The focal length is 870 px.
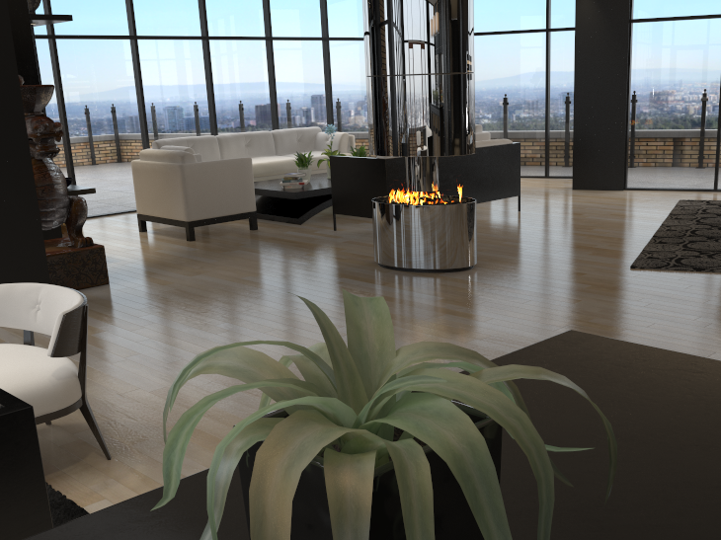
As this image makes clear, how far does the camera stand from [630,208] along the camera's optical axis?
9492mm

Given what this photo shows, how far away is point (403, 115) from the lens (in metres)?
6.59

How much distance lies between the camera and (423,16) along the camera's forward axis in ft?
20.9

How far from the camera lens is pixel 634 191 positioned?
10884 millimetres

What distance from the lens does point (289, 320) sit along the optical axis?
18.4 ft

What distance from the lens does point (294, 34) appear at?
484 inches

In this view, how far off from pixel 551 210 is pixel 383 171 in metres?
2.35

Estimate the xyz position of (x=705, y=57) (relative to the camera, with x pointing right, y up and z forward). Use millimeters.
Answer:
(4099, 2519, 10316)

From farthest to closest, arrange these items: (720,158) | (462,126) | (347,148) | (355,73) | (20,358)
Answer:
(355,73) → (347,148) → (720,158) → (462,126) → (20,358)

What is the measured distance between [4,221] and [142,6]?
5626 mm

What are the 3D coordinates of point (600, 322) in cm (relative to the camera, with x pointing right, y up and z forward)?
(146, -32, 521)

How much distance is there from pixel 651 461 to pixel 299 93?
11.9m

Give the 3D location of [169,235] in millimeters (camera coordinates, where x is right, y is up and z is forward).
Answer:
(-1944, 344, 9093)

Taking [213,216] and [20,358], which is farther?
[213,216]

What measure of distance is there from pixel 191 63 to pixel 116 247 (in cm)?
361

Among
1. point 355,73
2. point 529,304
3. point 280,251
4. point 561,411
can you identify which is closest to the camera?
point 561,411

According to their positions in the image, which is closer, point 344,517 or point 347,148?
point 344,517

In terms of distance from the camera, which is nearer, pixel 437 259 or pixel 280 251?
pixel 437 259

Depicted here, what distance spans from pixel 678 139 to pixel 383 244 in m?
5.41

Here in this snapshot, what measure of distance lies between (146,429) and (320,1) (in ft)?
31.8

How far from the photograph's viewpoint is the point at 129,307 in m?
6.16

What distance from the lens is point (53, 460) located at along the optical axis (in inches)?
143

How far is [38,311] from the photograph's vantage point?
3.82m
